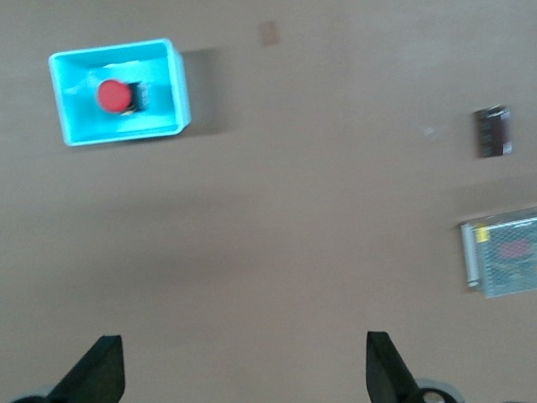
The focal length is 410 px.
The scene depth at the red button at x=113, y=91 is 475mm.
Edge to edge, the red button at x=113, y=91 spans 38mm.
